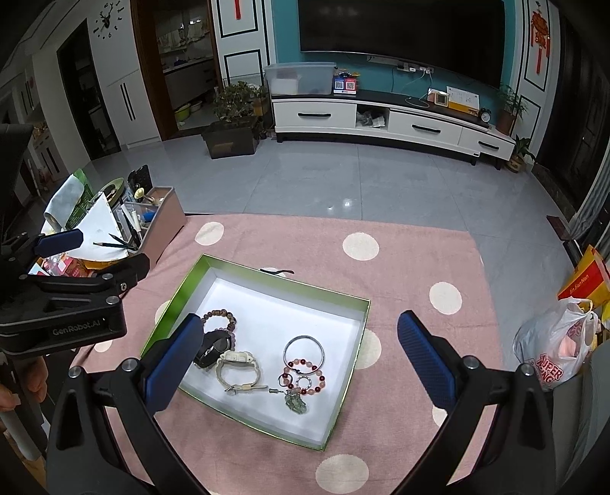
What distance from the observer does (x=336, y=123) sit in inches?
60.04

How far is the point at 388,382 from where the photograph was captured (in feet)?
0.941

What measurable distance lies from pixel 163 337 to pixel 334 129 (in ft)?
5.525

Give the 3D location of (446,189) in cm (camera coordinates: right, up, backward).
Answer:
(95.4, 38.0, -130.1)

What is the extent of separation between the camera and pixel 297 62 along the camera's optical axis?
1.413 metres

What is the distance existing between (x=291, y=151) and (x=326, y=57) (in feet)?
2.791

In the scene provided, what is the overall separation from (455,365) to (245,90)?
77.34 inches

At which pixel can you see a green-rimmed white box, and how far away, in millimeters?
(266,278), 346 millimeters

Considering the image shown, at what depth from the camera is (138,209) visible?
0.451 meters

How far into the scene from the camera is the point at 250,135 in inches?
60.18

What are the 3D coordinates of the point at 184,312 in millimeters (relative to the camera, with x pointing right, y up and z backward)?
(-193, -107, -344)

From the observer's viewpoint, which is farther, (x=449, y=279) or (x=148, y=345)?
(x=449, y=279)

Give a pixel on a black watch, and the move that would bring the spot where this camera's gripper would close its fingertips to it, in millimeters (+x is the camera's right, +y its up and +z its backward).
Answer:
(212, 348), offset (-128, -108, -165)

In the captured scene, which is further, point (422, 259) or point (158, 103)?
point (158, 103)

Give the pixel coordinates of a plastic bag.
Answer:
(557, 350)

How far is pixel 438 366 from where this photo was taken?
0.232 feet

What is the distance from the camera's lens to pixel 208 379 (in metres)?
0.300

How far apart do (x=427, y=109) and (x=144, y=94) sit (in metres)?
2.656

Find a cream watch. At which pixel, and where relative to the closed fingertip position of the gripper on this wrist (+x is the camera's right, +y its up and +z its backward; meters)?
(238, 368), offset (-0.096, -0.147, -0.184)

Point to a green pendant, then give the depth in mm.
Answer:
[294, 404], 271 mm

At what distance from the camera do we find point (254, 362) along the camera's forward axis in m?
0.301

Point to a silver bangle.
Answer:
[304,350]

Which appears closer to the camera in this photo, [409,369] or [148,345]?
[148,345]
